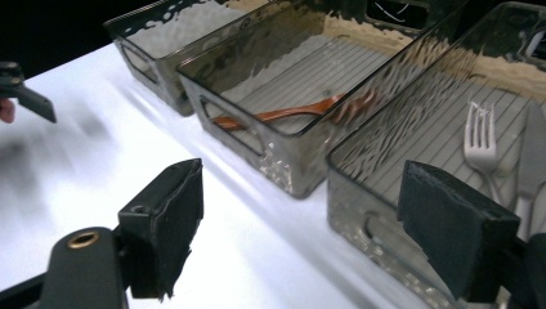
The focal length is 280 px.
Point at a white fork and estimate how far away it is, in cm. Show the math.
Pixel: (483, 144)
Edge pixels: (466, 155), (496, 152)
Apparent size = √((496 - 466)² + (155 - 152)²) = 30 px
Actual size ≈ 2.5 cm
Distance from the camera = focal length · actual size / apparent size = 280 · 2.5 / 30 = 23.3 cm
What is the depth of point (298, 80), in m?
0.35
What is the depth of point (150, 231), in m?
0.06
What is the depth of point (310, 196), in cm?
23.4
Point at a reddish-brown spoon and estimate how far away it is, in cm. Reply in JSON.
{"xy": [290, 112], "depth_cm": 29.6}
